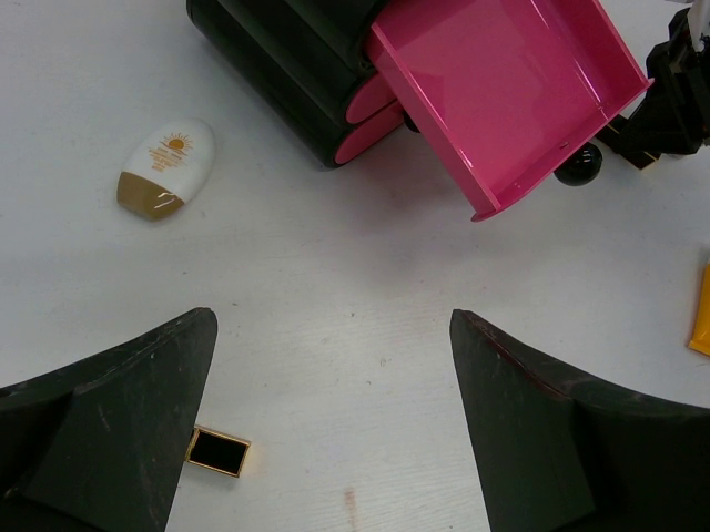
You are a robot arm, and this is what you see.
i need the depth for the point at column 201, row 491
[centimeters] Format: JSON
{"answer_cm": 30.2}

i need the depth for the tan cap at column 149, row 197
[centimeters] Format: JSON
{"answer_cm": 33.9}

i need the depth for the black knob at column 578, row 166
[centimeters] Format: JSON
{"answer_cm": 28.8}

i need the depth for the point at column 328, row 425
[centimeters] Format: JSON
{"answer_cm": 32.9}

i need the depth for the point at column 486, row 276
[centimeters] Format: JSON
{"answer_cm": 38.8}

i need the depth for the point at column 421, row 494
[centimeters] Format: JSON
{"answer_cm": 32.4}

